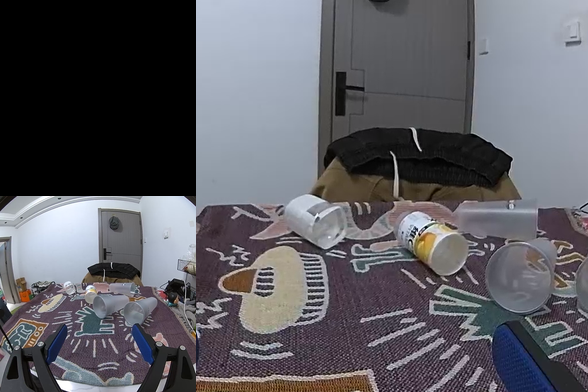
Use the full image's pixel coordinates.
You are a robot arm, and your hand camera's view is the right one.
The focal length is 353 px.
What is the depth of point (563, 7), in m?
1.036
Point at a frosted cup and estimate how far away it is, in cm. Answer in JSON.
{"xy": [498, 216], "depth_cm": 59.9}
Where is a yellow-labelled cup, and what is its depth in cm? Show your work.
Position in the image: (432, 242)
Edges: (417, 259), (447, 224)
Apparent span = √((447 − 417)² + (259 − 224)²) = 46 px
Physical span ≈ 6.6 cm
Depth = focal length × physical span / apparent span = 353 × 6.6 / 46 = 50.6 cm
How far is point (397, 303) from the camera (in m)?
0.411
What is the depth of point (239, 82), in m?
1.706
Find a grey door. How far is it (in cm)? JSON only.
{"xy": [397, 50], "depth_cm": 176.9}
